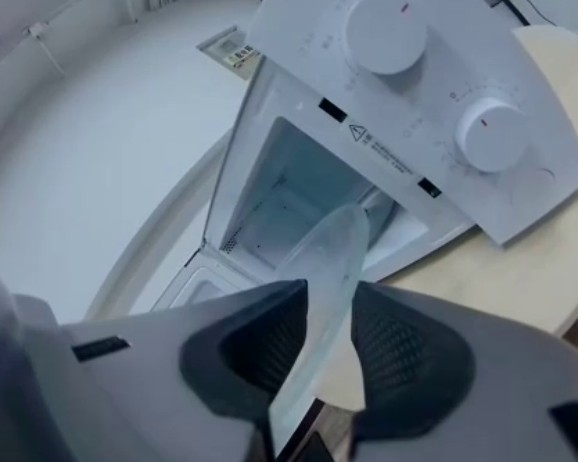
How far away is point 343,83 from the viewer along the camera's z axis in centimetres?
9.2

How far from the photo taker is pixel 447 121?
0.08 metres

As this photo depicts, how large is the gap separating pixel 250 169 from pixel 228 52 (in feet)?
5.60

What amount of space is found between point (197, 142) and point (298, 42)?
4.071ft

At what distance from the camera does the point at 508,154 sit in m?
0.07

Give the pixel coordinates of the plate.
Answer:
[319, 308]

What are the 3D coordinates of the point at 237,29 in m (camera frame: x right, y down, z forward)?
(-0.540, -1.639, 1.270)

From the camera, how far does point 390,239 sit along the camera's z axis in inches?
9.20

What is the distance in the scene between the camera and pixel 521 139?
5.9 cm

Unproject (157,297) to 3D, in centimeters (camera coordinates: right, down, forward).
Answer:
(-71.9, 38.4, 111.4)

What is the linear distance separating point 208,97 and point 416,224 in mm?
1445

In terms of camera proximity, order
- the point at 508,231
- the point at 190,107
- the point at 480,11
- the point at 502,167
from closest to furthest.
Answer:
1. the point at 480,11
2. the point at 502,167
3. the point at 508,231
4. the point at 190,107

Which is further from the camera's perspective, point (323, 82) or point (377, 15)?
point (323, 82)

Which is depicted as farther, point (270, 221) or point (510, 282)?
point (270, 221)

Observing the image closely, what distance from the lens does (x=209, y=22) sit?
47.52 inches

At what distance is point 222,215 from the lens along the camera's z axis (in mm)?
290

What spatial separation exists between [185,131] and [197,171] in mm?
252

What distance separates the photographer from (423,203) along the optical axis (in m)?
0.15
